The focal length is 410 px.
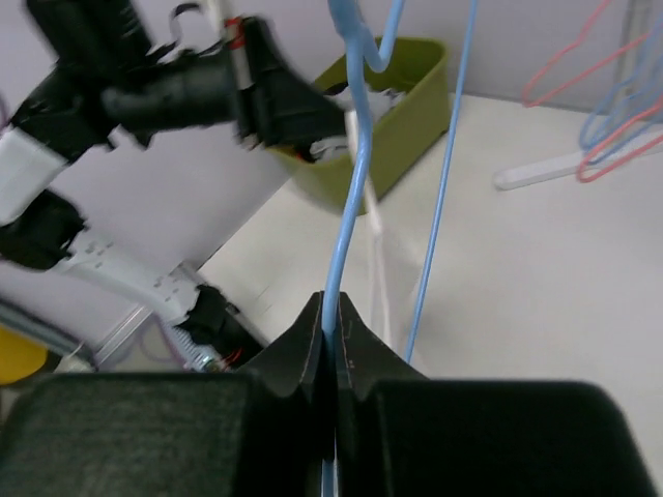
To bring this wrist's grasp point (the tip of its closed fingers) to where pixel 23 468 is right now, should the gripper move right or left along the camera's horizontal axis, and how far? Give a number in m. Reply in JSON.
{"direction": "left", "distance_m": 0.021}

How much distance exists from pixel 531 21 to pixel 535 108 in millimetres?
163

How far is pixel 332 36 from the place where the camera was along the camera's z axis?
1.018 meters

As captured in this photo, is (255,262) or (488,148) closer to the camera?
(488,148)

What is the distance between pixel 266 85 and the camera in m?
0.325

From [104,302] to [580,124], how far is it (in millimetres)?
1043

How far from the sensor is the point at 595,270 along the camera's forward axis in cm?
58.2

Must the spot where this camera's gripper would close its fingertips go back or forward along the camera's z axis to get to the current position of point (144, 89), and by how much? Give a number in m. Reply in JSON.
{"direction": "forward", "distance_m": 0.177}

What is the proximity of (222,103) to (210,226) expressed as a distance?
2.299 ft

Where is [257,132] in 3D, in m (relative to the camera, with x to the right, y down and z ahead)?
(-0.063, -0.102, 0.337)

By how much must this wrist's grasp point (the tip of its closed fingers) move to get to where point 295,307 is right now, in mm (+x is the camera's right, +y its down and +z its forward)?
(-68, 82, 614)

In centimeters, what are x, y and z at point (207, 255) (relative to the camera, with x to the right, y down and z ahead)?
(-31.6, 0.3, 101.9)

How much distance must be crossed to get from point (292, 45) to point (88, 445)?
3.477 feet

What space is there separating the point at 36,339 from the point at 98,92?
2.259 feet

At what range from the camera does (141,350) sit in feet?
2.823

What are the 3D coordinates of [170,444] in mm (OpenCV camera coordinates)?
(-12, 14, 30)

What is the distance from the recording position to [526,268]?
62.7cm

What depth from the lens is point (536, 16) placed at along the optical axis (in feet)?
2.388

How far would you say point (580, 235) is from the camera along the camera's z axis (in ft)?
2.047

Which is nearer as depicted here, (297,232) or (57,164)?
(57,164)

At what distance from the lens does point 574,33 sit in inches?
27.76

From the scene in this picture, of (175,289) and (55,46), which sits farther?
(175,289)

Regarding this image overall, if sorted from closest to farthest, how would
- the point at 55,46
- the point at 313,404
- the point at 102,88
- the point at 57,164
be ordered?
1. the point at 313,404
2. the point at 55,46
3. the point at 102,88
4. the point at 57,164

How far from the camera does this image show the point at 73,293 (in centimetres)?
83.8

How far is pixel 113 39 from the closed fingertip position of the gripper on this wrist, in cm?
28.0

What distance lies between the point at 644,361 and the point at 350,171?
0.501 meters

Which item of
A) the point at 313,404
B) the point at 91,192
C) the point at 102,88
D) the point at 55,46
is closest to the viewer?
the point at 313,404
